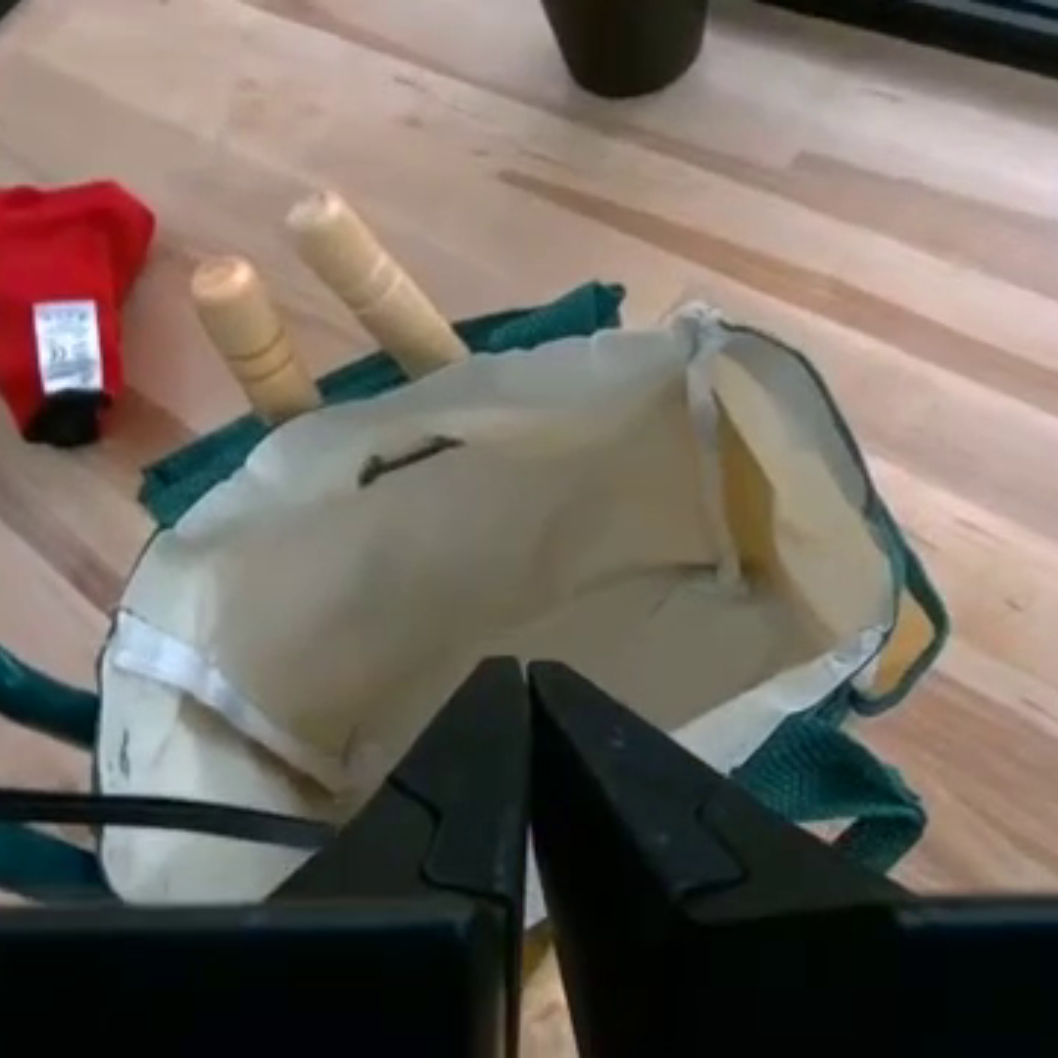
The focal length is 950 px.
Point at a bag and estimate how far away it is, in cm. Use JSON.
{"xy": [589, 504], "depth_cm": 30.4}
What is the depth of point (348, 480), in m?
0.259
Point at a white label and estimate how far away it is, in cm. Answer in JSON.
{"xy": [66, 318], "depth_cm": 41.4}
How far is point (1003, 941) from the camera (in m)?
0.035
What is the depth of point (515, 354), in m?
0.244
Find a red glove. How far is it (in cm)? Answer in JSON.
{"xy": [48, 248], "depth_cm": 43.7}
